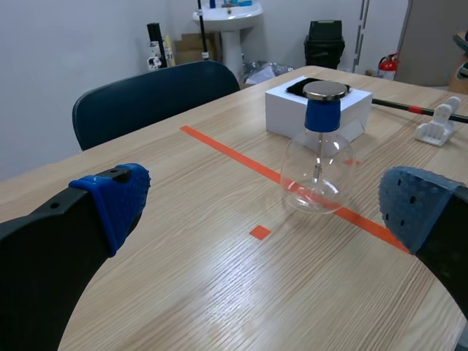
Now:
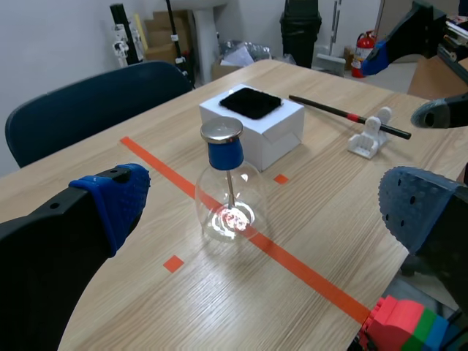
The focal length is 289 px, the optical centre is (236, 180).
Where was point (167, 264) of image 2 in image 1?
[254, 232]
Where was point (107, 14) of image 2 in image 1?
[143, 32]
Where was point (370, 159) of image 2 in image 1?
[441, 146]
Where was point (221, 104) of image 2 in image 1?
[288, 91]
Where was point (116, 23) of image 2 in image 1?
[151, 40]
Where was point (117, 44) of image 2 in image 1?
[151, 59]
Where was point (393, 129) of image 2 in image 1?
[464, 117]
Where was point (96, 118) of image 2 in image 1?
[152, 110]
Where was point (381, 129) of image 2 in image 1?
[450, 118]
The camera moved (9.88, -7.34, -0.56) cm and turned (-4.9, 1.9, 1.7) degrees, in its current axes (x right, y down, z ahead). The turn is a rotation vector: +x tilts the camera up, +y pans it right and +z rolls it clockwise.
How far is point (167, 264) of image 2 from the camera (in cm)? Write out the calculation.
Match in image 1: (254, 232)
Lens distortion: small
With the camera's turn undone = (254, 232) rotated by (4.9, -1.9, -1.7) degrees = (245, 206)
Shift in x = 245 − 167 = 78 px
Pixels from centre = 245 − 236 = 9 px
Depth = (focal length × move right − pixels from centre × move ahead) ÷ shift = (289 × 9.88 − 9 × (-0.56)) ÷ 78 = (2855.32 − (-5.04)) ÷ 78 = 2860.36 ÷ 78 = 36.7 cm
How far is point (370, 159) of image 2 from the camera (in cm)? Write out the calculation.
Match in image 1: (441, 146)
Lens distortion: small
With the camera's turn undone = (441, 146) rotated by (4.9, -1.9, -1.7) degrees = (428, 116)
Shift in x = 428 − 370 = 58 px
Pixels from centre = 428 − 236 = 192 px
Depth = (focal length × move right − pixels from centre × move ahead) ÷ shift = (289 × 9.88 − 192 × (-0.56)) ÷ 58 = (2855.32 − (-107.52)) ÷ 58 = 2962.84 ÷ 58 = 51.1 cm
